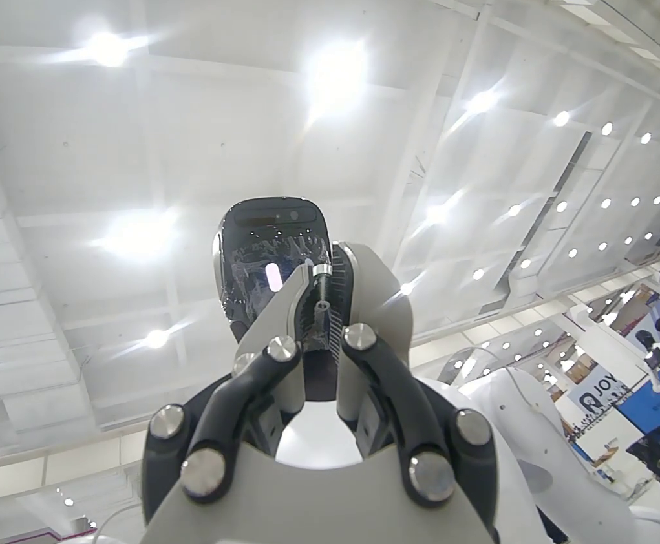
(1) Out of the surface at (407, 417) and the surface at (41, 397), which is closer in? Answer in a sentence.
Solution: I'd say the surface at (407, 417).
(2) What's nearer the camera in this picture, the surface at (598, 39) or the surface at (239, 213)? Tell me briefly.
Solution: The surface at (239, 213).
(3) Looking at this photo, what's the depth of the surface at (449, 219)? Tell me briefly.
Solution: 4.7 m.
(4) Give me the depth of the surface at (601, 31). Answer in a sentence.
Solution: I'd say 3.8 m.
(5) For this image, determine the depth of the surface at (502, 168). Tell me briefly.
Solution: Around 4.5 m.
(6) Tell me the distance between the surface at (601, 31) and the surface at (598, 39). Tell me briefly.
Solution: Around 0.1 m.
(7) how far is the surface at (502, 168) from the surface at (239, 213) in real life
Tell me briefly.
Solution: Roughly 5.1 m.
